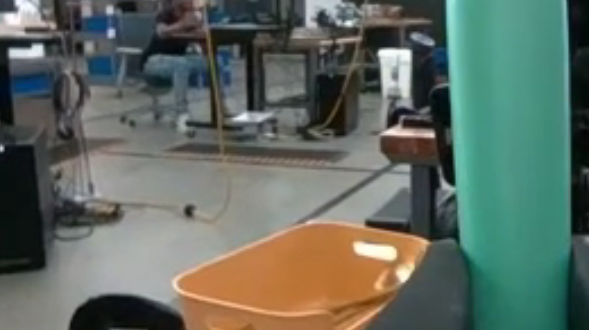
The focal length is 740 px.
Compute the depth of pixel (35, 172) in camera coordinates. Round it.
Measured from the camera, pixel (35, 172) is 355 centimetres away.
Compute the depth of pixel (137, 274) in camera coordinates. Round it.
Measured from the camera, pixel (137, 274) is 341 centimetres away.
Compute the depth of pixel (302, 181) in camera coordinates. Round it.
Measured from the camera, pixel (302, 181) is 466 centimetres away.
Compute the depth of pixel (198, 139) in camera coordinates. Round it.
Measured from the camera, pixel (198, 139) is 597 centimetres away.
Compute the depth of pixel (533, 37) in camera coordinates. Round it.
Measured from the camera, pixel (533, 37) is 9 centimetres away.
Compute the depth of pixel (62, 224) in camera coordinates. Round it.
Measured from the camera, pixel (62, 224) is 419 centimetres away.
